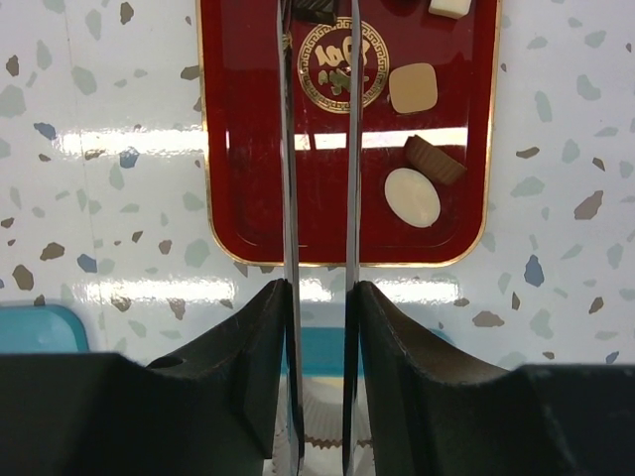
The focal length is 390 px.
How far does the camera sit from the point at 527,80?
0.234m

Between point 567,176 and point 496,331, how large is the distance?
111 millimetres

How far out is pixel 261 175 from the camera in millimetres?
250

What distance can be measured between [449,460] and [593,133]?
25.9 cm

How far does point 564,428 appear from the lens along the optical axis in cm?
3.0

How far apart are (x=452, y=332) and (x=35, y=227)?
297 millimetres

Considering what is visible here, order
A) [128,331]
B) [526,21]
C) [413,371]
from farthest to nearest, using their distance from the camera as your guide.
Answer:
[128,331]
[526,21]
[413,371]

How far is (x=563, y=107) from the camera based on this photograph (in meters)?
0.236

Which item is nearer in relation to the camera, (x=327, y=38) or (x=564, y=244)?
(x=327, y=38)

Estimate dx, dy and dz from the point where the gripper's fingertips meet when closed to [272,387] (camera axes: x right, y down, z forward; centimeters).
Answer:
(-1.3, 2.0, -4.6)

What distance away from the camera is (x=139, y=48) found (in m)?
0.241

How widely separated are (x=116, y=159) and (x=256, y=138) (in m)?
0.095

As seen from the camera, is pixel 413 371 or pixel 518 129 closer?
pixel 413 371

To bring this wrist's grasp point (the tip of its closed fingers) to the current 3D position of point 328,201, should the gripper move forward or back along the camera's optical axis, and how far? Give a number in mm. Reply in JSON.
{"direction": "forward", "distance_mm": 102}

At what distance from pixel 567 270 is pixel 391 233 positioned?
0.393 ft

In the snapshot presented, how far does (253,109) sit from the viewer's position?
0.796ft

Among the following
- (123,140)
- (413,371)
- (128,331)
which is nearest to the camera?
(413,371)

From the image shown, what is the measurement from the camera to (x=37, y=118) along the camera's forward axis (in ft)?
0.826

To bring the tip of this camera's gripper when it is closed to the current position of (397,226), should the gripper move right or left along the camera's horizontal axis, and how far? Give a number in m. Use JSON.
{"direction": "right", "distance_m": 0.048}

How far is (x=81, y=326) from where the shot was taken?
0.277 m

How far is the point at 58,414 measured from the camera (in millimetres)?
31

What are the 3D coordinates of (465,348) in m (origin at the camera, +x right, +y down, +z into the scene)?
(0.097, 0.073, 0.270)

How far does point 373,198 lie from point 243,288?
10.7 centimetres

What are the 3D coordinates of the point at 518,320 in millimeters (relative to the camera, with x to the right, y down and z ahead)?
(132, 52, 264)

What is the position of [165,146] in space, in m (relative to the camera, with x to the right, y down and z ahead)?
(-0.104, -0.063, 0.252)

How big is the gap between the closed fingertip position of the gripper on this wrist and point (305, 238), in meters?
0.110
